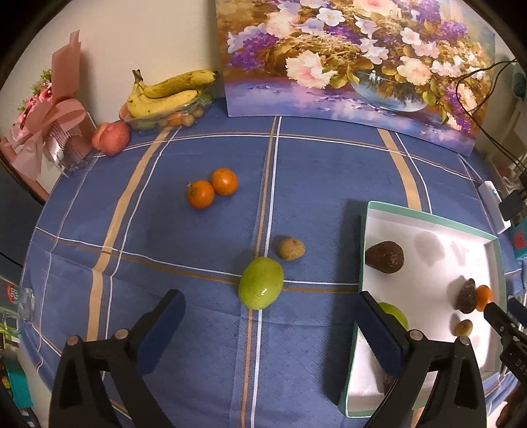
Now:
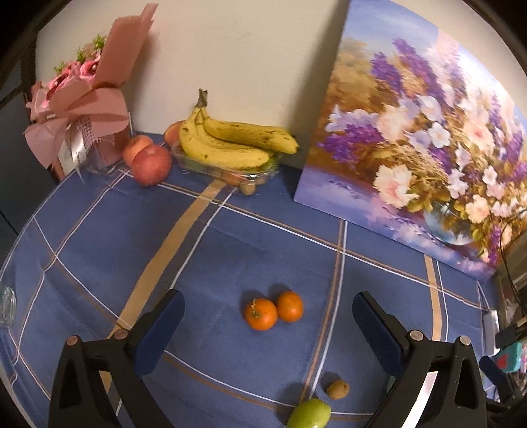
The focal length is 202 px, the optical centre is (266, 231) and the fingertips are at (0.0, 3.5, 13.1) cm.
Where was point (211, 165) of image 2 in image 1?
[155, 115]
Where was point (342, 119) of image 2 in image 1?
[237, 39]
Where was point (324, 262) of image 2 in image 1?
[258, 146]
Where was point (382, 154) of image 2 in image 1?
[282, 49]
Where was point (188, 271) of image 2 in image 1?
[147, 189]
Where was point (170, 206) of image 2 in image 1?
[132, 158]
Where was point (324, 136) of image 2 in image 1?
[229, 57]
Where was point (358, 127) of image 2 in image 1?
[252, 39]
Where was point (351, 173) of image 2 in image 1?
[263, 74]
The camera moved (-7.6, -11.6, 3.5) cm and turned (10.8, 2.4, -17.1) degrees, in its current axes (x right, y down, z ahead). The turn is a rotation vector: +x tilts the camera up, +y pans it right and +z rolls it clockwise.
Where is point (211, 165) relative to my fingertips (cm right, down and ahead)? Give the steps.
In image 1: (155, 115)
Lens distortion: too large to triangulate
Depth ≈ 29.6 cm
Right of the camera ≈ -8.6 cm
Down from the camera ≈ -10.4 cm
From the fingertips = (right, down, depth) - fingertips = (-8.6, -10.4, 29.6) - (0.0, 3.5, 13.1) = (-8.6, -13.9, 16.5) cm
Between the fingers? no
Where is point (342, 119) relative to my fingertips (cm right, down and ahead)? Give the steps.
In image 1: (237, 39)
Lens distortion: large, but it mostly cancels out here
Corrected for the turn = (237, 39) rotated by (-10.8, -2.4, 17.1) degrees = (278, 99)
Shift in x = 278 - 342 = -64 px
Pixels from centre = 278 - 266 = 12 px
Depth = (focal length * move right - pixels from centre * move ahead) / shift = (202 * (-7.6) - 12 * 3.5) / (-64) = (-1535.2 - 42) / (-64) = -1577.2 / (-64) = 24.6 cm
Right of the camera ≈ 11.1 cm
Down from the camera ≈ -16.2 cm
From the fingertips = (right, down, depth) - fingertips = (11.1, -16.2, 24.6) - (0.0, 3.5, 13.1) = (11.1, -19.7, 11.5) cm
Between the fingers? no
